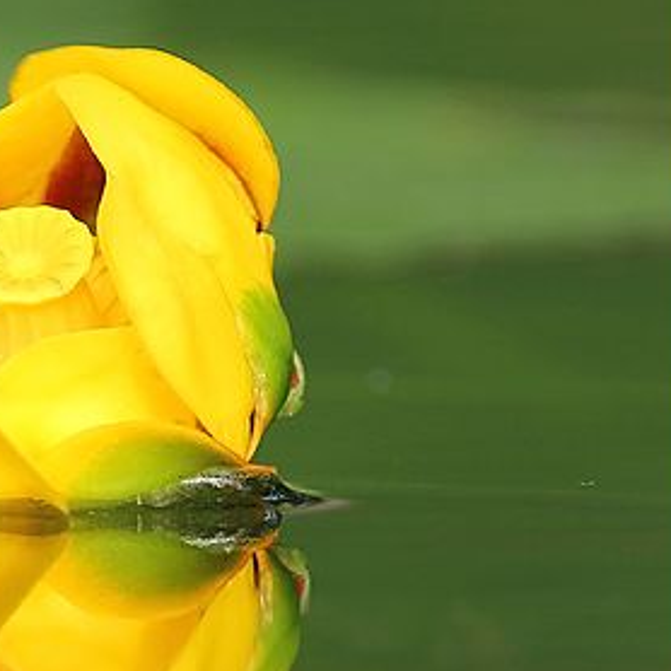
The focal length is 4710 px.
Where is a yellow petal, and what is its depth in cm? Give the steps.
Pixel: (177, 249)
Edges: (104, 80), (244, 452)
Span in pixels = √((244 − 104)² + (452 − 80)²) = 397 px
Physical span ≈ 3.3 cm
Distance from the camera = focal length × physical span ÷ span in pixels = 4710 × 3.3 ÷ 397 = 39.2 cm
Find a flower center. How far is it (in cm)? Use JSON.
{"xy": [1, 298], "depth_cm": 40.0}
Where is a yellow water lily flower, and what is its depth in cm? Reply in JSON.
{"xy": [22, 300], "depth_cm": 40.1}
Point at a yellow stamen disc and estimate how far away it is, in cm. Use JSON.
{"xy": [27, 254], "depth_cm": 40.1}
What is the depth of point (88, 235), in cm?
40.3
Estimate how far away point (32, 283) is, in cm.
40.1
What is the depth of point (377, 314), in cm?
51.3
